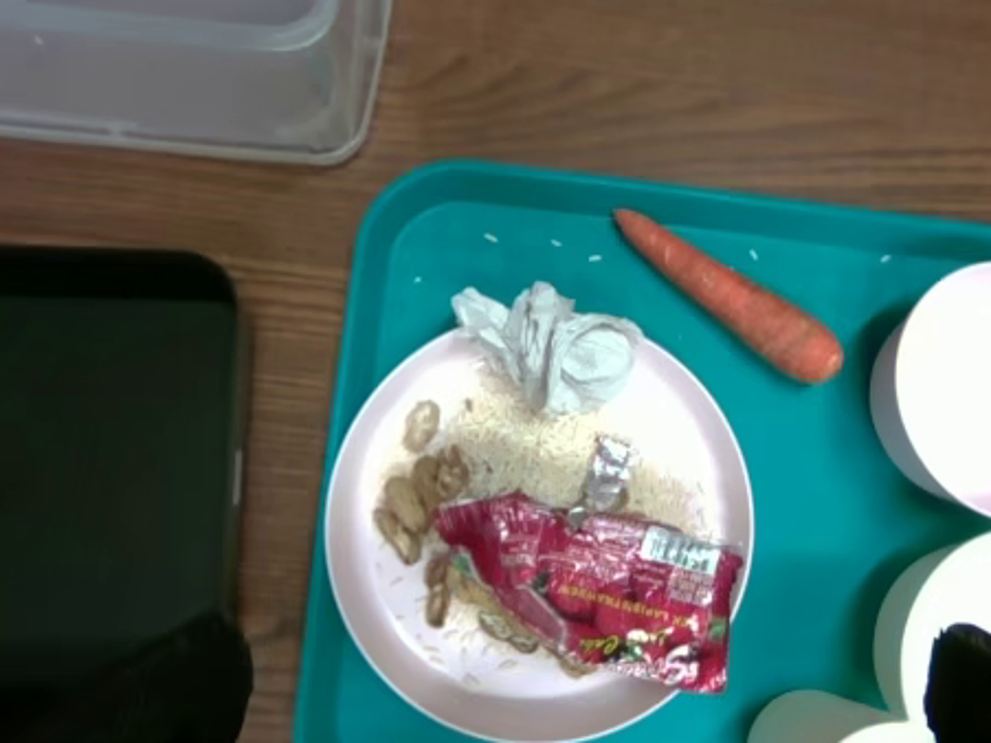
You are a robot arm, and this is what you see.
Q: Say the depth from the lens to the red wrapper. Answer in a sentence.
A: The camera is 299 mm from the red wrapper.
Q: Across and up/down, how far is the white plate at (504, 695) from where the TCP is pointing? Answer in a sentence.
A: Slide 37 mm left and 180 mm down.
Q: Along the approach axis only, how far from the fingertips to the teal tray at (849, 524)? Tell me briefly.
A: Still 215 mm.
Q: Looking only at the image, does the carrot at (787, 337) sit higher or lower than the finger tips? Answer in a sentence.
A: In the image, the carrot at (787, 337) appears higher than the finger tips.
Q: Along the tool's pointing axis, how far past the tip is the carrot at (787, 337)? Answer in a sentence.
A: I'd say 238 mm.
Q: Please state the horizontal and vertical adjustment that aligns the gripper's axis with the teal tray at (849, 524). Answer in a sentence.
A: Go 126 mm right and 136 mm down.
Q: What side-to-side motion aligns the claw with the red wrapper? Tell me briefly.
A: Close to 11 mm right.
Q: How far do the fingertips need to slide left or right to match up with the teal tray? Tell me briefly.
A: Just about 126 mm right.
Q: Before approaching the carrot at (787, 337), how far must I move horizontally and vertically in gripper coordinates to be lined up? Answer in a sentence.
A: Go 91 mm right and 48 mm down.
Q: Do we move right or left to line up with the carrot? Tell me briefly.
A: Confirmed: right.
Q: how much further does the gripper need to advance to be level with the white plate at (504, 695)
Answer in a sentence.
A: It's 150 mm.
